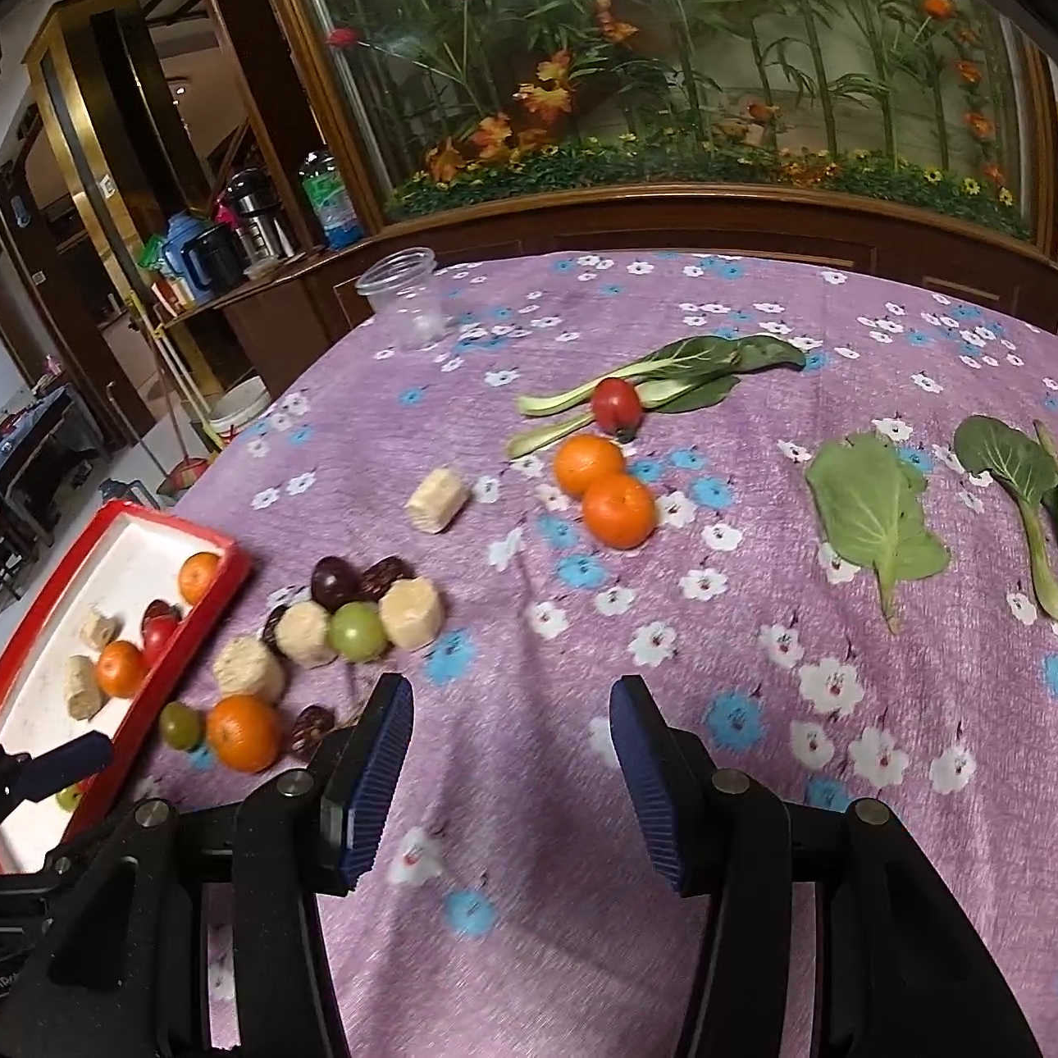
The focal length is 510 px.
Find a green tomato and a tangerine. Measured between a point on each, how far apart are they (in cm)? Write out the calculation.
Green tomato: pixel (355, 627), depth ≈ 21.8 cm
Tangerine: pixel (619, 512), depth ≈ 21.8 cm
Offset in the image plane ≈ 12.8 cm
Depth offset = 21.8 - 21.8 = 0.0 cm
Straight-line distance = √(offset in the image plane² + depth offset²) = √(12.8² + 0.0²) = 12.8 cm
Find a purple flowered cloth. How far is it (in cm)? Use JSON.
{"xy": [515, 918], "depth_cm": 13.9}
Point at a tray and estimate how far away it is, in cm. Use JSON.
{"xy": [123, 563], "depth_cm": 32.4}
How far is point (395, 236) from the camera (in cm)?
115.5
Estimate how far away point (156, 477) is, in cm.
229.7
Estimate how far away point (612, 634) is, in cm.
20.5
